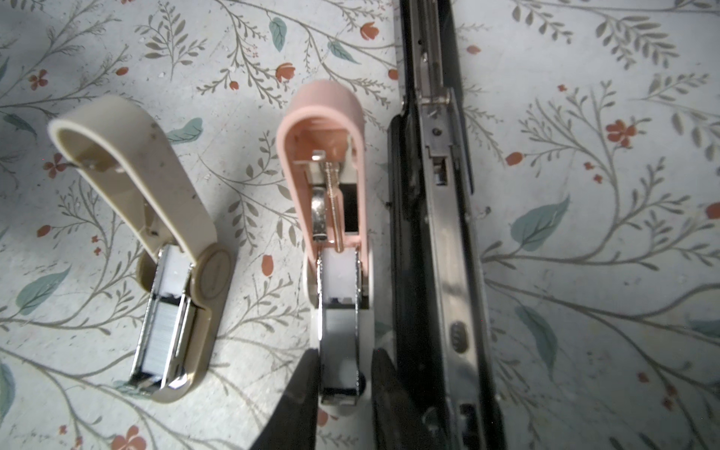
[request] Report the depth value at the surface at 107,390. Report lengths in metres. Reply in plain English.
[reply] The estimated depth of the surface at 107,390 from the camera is 0.118 m.
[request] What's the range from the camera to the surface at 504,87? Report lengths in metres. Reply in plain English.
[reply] The surface at 504,87 sits 0.131 m from the camera.
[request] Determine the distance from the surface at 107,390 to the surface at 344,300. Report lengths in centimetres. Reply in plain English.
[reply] The distance from the surface at 107,390 to the surface at 344,300 is 12.1 cm.
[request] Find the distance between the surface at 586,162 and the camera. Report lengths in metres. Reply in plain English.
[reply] The camera is separated from the surface at 586,162 by 0.119 m.
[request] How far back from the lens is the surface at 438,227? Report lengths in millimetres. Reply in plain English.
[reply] The camera sees the surface at 438,227 at a depth of 92 mm.
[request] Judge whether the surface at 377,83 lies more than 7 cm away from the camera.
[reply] Yes.
